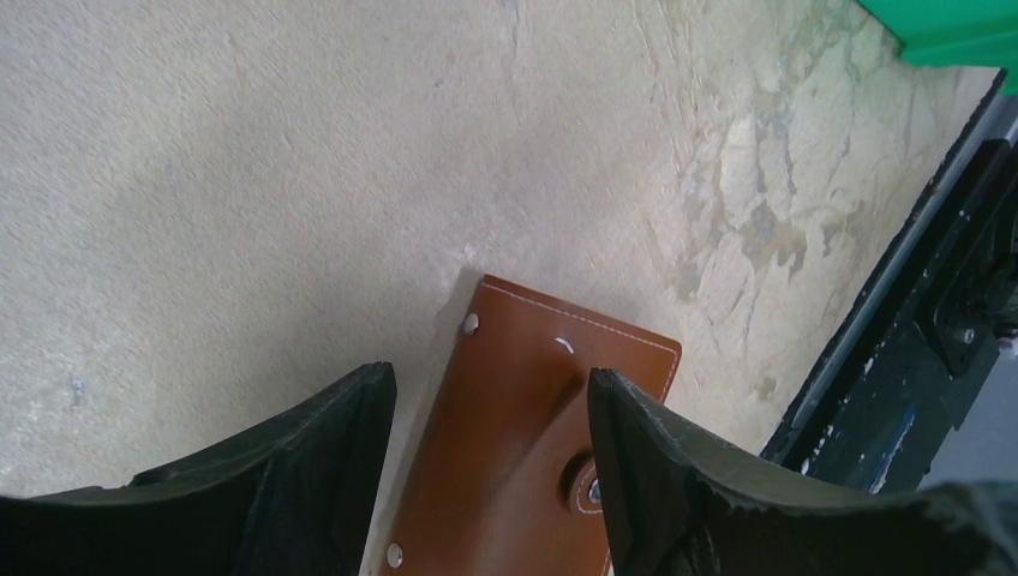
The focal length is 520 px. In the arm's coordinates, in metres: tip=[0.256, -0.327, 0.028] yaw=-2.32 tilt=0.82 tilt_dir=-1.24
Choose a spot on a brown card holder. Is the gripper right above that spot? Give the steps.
Brown card holder: pixel (499, 509)
Spot straight below the gripper: (484, 372)
Gap right in the picture ≈ 0.003 m
Gap up in the picture ≈ -0.041 m
Picture right, in the arm's axes = (cos(yaw), sin(yaw)) = (cos(-2.32), sin(-2.32)) = (-0.681, -0.732)
Picture up, in the arm's axes = (-sin(yaw), cos(yaw)) = (0.732, -0.681)
Move = gap right × picture right + gap up × picture up = 0.003 × (-0.681, -0.732) + (-0.041) × (0.732, -0.681) = (-0.032, 0.026) m
Target = tip + move = (0.256, -0.327) + (-0.032, 0.026) = (0.224, -0.301) m
Distance to move = √((-0.032)² + 0.026²) = 0.041 m
Lined up (within 0.02 m)? 0.041 ≥ 0.02, so no
